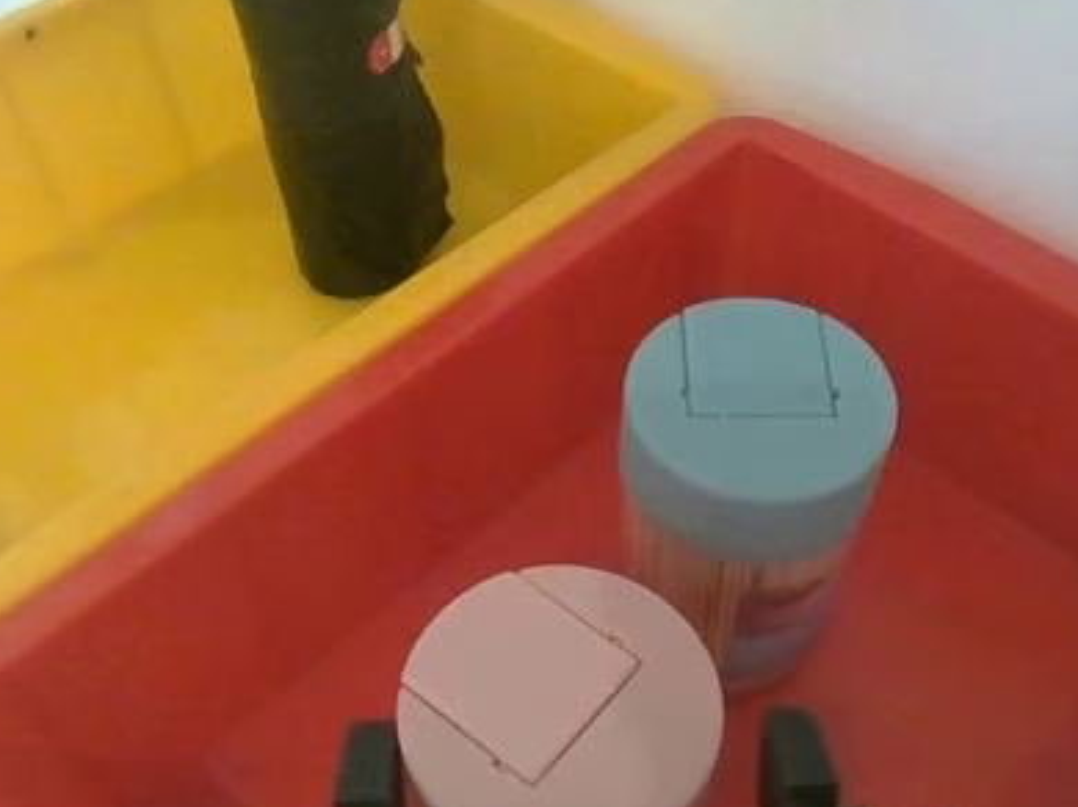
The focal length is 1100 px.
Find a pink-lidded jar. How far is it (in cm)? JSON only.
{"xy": [559, 708], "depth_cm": 16.5}
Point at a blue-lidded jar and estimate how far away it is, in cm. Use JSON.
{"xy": [761, 413], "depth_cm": 19.7}
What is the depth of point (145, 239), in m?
0.354
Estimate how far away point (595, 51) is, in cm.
29.1
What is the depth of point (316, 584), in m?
0.240
